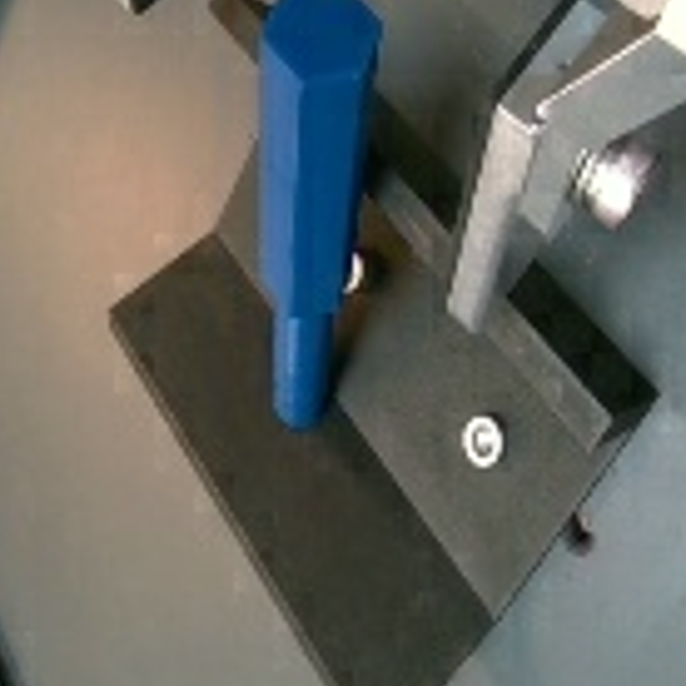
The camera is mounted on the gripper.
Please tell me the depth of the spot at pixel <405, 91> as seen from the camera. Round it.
Around 22 cm.
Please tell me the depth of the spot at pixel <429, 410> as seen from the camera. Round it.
Around 21 cm.
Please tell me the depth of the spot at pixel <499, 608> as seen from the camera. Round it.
Around 20 cm.
